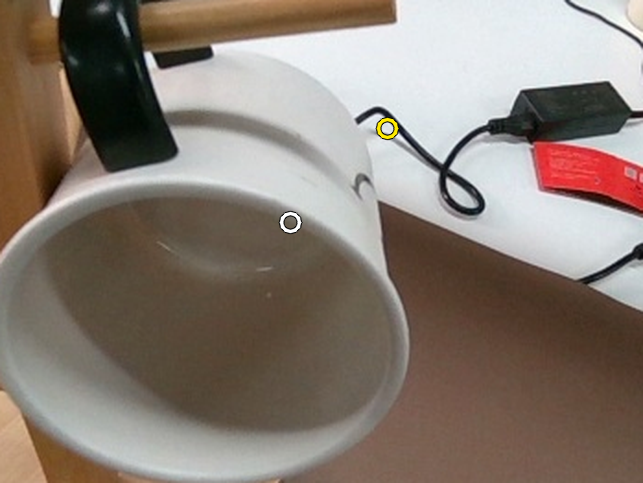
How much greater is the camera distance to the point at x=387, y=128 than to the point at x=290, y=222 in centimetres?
48.8

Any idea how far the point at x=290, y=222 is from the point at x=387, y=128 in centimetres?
50.2

